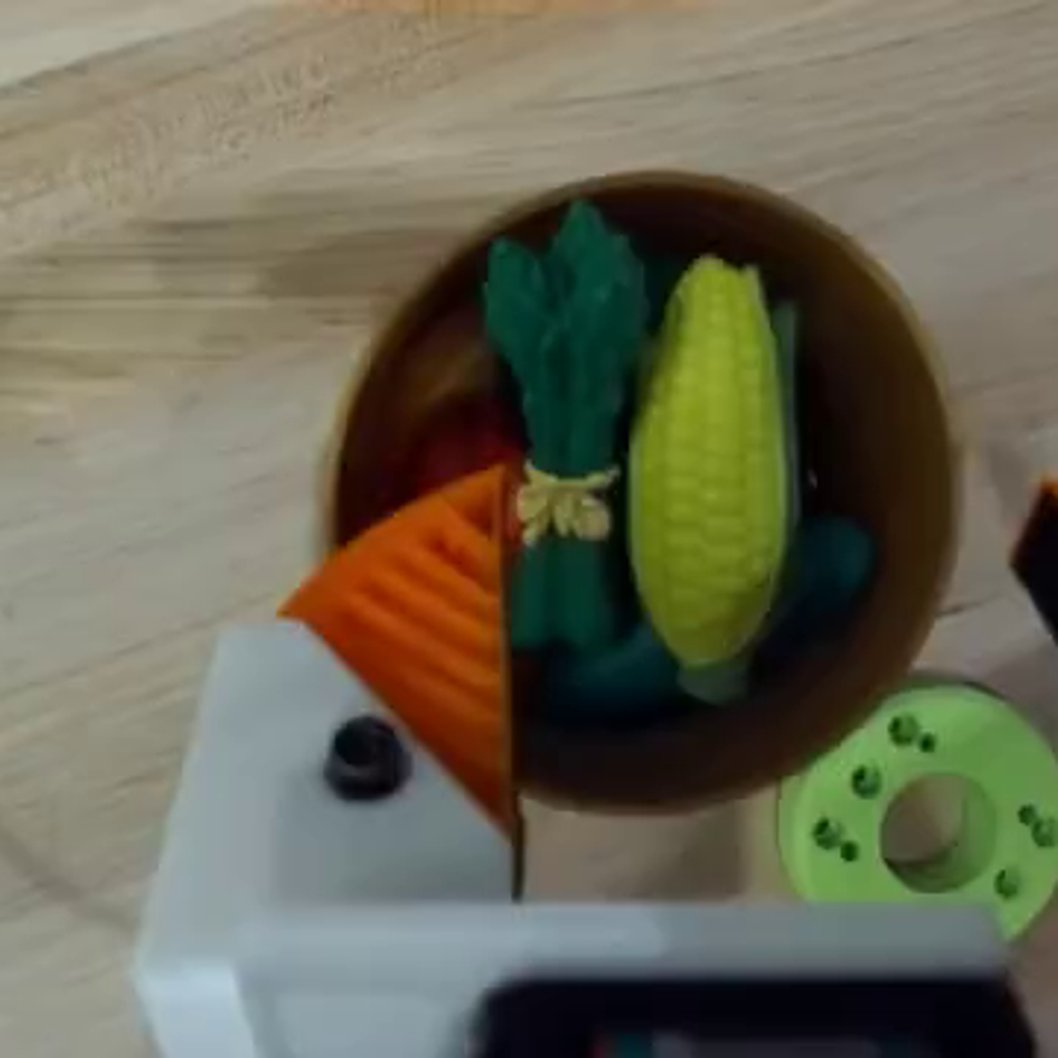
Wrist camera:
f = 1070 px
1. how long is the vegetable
10.7cm
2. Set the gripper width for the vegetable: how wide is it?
3.7cm
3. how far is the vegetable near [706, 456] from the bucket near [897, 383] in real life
6.2cm
